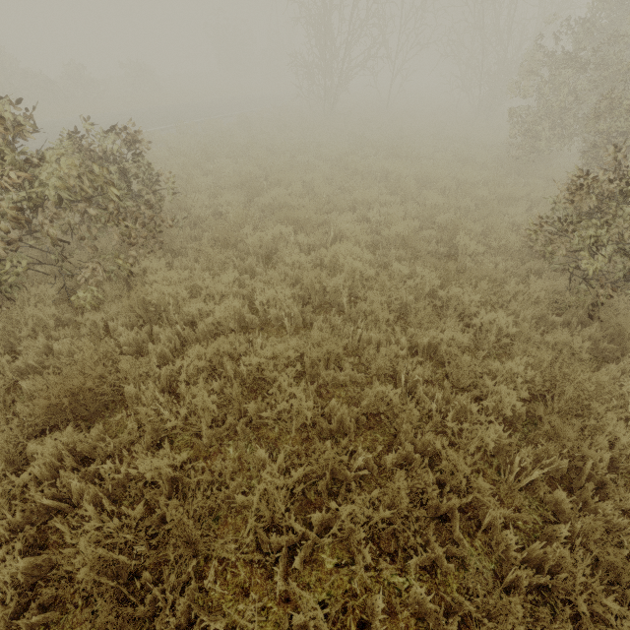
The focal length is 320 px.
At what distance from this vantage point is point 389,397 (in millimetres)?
3500

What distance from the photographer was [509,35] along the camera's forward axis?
58.3 feet

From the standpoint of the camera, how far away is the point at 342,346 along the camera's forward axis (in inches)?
158

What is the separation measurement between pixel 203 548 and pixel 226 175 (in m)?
10.2

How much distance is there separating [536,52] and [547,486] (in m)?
13.0

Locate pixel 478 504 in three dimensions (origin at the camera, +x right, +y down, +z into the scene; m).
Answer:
(1.49, 1.73, 2.87)

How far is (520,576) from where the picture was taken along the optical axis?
2354 mm

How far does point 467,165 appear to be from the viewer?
1056 centimetres

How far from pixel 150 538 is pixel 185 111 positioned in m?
24.7

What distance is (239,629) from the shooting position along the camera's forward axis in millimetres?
2279

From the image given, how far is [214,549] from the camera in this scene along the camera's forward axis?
8.69 feet

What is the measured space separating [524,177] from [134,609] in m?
13.4

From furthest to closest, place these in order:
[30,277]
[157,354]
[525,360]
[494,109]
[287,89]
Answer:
[287,89]
[494,109]
[30,277]
[157,354]
[525,360]

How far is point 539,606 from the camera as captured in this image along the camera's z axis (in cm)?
240

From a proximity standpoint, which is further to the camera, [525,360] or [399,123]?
[399,123]

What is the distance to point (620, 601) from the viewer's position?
230 cm

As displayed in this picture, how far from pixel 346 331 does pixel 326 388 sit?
39.3 inches

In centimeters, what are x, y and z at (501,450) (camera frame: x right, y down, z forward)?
(190, 138, 321)

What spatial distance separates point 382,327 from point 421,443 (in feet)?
5.26

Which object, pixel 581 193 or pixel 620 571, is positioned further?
pixel 581 193

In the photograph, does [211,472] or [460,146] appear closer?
[211,472]

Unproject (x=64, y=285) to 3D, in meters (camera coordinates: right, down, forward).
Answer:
(-3.98, -0.46, 5.00)

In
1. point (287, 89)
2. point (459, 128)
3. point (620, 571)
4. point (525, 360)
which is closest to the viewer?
point (620, 571)
